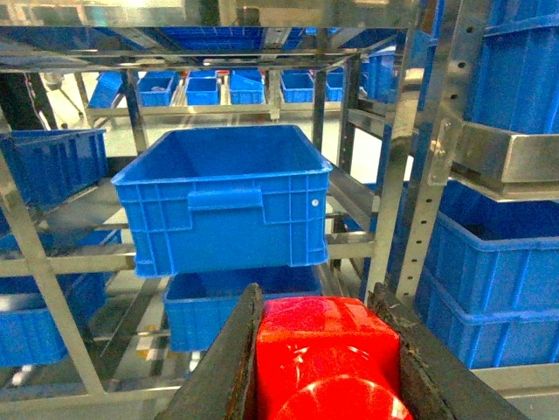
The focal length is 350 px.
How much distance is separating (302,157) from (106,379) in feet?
2.409

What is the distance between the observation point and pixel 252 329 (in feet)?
0.240

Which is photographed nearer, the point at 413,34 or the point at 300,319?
the point at 300,319

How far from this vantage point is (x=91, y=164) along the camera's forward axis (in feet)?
3.845

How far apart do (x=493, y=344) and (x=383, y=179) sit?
0.469 metres

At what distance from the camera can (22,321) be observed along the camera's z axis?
0.869 m

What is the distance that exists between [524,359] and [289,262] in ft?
2.110

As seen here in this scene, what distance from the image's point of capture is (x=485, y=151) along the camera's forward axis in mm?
569

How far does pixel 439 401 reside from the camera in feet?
0.201

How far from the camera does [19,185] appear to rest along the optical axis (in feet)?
1.948

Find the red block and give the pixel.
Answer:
[327,358]

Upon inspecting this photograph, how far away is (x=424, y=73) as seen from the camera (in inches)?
25.37

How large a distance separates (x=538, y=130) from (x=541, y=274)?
0.341m

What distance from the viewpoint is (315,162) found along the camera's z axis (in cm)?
60.0

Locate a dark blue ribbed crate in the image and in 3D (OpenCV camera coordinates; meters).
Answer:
(224, 197), at (-0.083, -0.030, 0.491)

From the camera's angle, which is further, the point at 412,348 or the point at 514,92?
the point at 514,92

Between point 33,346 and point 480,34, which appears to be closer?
point 480,34

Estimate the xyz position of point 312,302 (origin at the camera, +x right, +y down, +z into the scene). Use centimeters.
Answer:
(0.7, 2.2, 9.1)

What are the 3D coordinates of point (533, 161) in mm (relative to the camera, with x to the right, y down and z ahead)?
(372, -86, 519)
